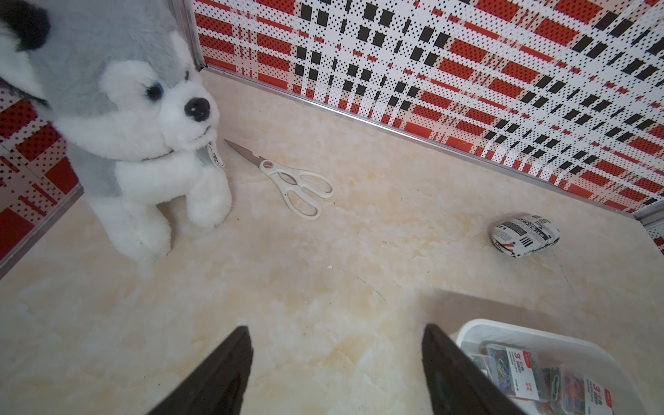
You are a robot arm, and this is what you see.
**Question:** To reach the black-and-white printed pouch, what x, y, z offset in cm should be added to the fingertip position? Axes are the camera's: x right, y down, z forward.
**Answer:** (32.7, -0.2, 30.8)

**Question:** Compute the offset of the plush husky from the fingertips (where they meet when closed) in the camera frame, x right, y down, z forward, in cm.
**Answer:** (-14.2, -11.2, 6.3)

